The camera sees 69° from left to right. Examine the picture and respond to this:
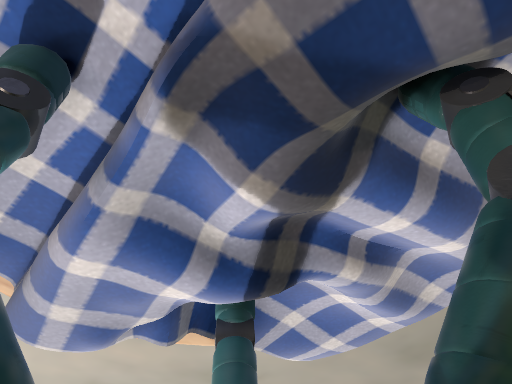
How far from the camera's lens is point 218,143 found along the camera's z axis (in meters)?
0.10

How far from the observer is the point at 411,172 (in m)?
0.13

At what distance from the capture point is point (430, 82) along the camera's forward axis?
0.337ft

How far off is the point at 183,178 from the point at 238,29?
0.167ft

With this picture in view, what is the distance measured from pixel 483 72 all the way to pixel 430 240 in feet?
0.25

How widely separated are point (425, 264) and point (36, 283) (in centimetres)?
16.6

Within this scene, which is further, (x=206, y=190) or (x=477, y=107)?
(x=206, y=190)

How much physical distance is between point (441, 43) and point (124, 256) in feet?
0.35

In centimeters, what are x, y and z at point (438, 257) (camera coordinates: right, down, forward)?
(8.3, 3.0, 16.9)

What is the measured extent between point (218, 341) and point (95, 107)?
0.10m

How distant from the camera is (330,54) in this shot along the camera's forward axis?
0.265 feet

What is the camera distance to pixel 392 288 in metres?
0.18

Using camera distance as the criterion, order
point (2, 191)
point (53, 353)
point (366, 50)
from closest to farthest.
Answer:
point (366, 50) < point (2, 191) < point (53, 353)

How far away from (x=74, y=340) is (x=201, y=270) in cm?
7.3

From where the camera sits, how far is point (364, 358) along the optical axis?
1.16m

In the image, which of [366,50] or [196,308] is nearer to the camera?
[366,50]

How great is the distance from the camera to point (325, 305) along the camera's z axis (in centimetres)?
19.7

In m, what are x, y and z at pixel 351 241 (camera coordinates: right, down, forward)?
(0.039, 0.020, 0.152)

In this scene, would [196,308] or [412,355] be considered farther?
[412,355]

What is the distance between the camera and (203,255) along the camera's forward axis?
0.426 ft

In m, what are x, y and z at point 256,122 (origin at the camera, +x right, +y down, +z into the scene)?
(0.000, -0.018, 0.095)

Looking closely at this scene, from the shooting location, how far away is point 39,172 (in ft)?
0.45

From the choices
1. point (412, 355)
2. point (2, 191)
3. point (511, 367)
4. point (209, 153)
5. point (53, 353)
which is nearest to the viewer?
point (511, 367)
